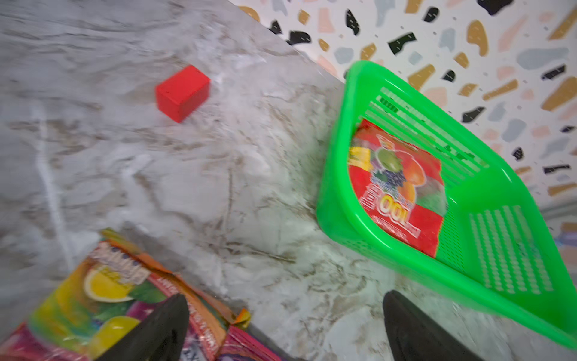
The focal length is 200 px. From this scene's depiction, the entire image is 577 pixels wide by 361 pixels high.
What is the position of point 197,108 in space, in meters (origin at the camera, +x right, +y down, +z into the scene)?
(-0.108, -0.092, 0.249)

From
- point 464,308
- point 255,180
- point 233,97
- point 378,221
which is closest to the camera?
point 378,221

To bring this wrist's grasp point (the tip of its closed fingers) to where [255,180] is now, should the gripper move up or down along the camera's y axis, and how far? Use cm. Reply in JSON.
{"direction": "up", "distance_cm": 5.9}

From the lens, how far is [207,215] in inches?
7.99

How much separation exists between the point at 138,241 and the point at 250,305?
0.364ft

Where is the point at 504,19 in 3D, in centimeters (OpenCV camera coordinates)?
(35.0, -25.2, 32.5)

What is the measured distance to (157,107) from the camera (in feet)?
0.740

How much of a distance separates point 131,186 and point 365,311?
0.272 m

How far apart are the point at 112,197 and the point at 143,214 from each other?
28mm

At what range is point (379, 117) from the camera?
0.321 metres

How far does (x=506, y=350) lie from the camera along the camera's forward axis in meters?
0.304

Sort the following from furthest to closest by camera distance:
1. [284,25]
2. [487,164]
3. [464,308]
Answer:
1. [284,25]
2. [487,164]
3. [464,308]

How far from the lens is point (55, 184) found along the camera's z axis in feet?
0.538

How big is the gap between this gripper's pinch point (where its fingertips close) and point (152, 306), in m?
0.105

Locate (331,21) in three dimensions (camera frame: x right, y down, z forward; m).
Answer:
(0.086, -0.290, 0.377)

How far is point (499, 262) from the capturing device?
1.020 ft

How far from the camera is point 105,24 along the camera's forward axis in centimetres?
24.3

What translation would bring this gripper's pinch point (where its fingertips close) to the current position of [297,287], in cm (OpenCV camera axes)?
(1.3, 4.7, 11.6)

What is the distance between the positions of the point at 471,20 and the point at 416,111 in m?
0.185

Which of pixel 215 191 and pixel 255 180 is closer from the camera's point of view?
pixel 215 191

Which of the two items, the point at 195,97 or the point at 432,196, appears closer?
the point at 195,97

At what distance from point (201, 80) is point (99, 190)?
0.477 ft

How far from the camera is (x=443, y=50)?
1.215 feet

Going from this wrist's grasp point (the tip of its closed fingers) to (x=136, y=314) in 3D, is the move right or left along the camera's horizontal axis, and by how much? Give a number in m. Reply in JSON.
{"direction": "left", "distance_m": 0.099}

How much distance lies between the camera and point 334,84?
0.404 m

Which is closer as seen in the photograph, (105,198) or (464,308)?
(105,198)

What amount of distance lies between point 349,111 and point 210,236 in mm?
181
